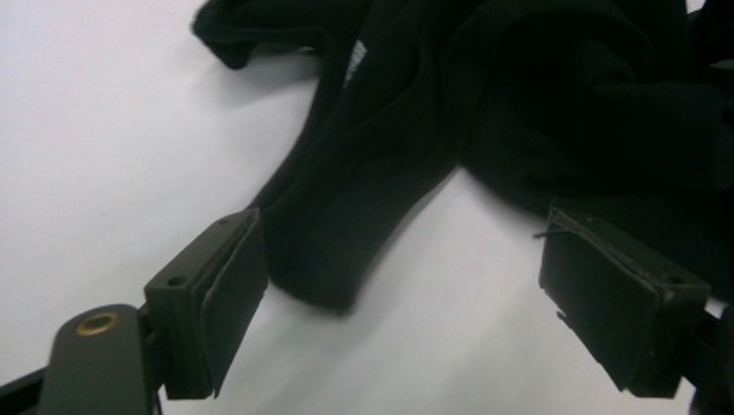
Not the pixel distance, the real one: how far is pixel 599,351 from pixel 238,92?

roughly 182mm

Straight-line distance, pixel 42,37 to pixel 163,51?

roughly 59mm

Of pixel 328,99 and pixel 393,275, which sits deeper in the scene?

pixel 328,99

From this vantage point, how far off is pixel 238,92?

roughly 189mm

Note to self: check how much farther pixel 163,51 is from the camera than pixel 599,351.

roughly 120mm

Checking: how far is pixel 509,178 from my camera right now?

roughly 164mm

